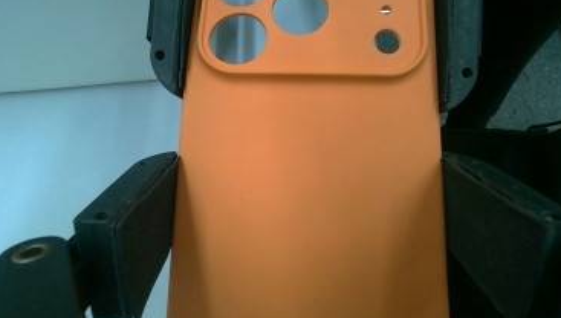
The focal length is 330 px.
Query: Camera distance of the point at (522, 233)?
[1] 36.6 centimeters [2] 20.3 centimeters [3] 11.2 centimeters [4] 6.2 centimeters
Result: 4
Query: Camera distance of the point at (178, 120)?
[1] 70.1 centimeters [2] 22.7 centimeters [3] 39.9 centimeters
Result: 2
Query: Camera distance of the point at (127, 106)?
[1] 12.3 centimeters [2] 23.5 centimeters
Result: 2
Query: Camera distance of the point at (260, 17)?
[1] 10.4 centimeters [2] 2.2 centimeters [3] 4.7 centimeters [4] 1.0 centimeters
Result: 1
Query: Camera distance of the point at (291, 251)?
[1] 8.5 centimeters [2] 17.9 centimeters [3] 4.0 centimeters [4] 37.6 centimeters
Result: 1
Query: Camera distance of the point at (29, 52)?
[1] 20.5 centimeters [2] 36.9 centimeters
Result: 1
